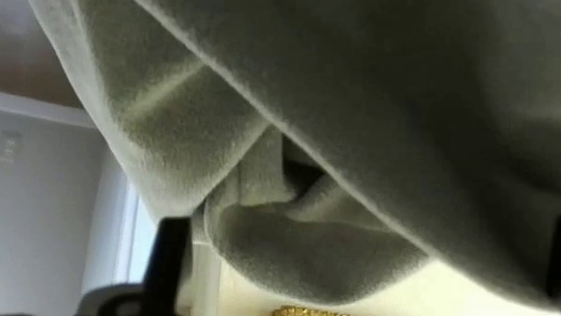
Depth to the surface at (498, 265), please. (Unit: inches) 6.0 in
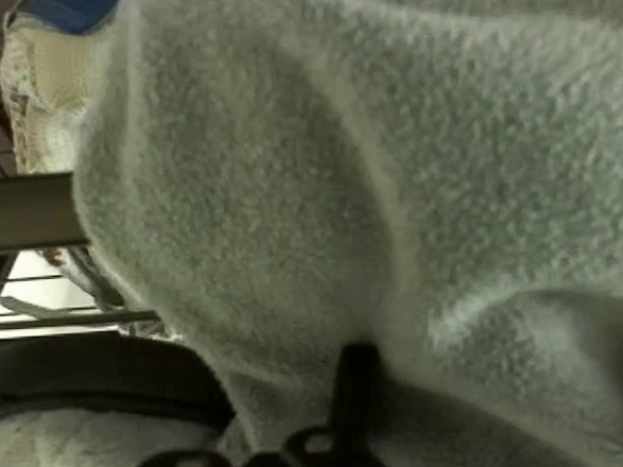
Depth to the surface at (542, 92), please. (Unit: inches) 3.9 in
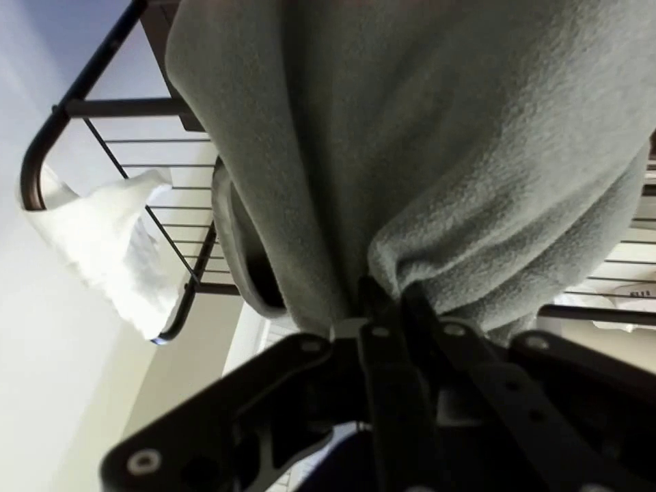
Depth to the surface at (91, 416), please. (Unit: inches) 44.5 in
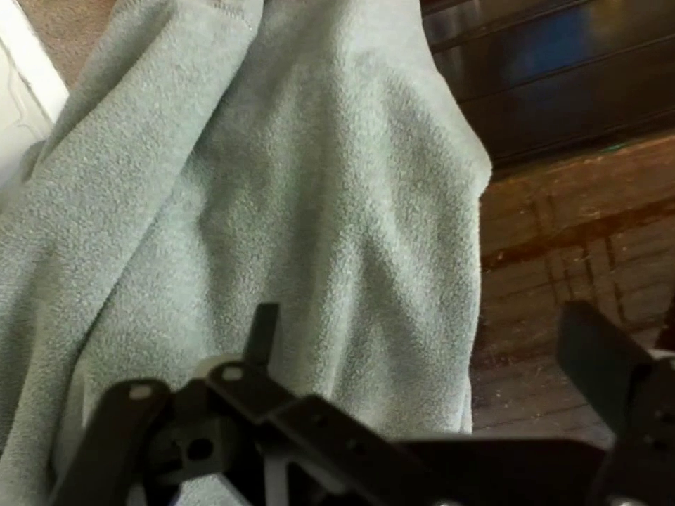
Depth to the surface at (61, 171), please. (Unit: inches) 7.3 in
